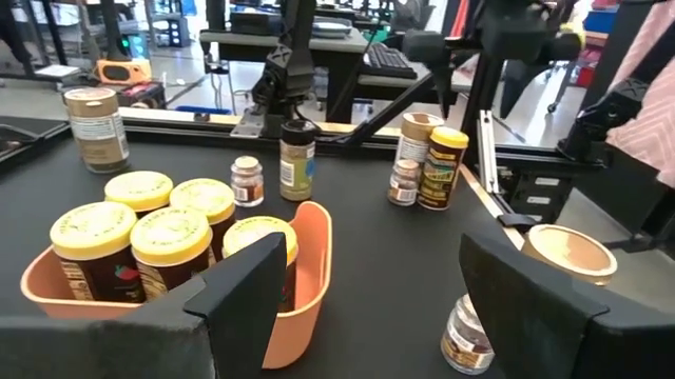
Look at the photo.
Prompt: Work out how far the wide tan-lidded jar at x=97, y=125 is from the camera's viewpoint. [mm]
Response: 468mm

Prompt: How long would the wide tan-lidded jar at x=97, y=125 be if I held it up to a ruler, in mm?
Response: 118mm

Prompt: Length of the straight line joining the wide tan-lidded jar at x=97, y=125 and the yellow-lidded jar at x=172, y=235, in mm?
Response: 355mm

